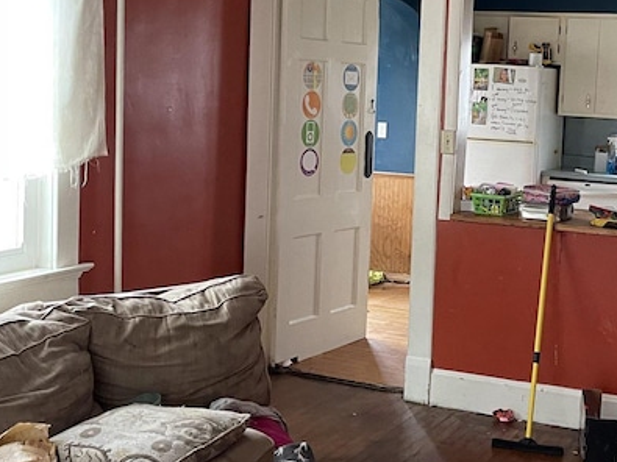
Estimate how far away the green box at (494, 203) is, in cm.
477.3
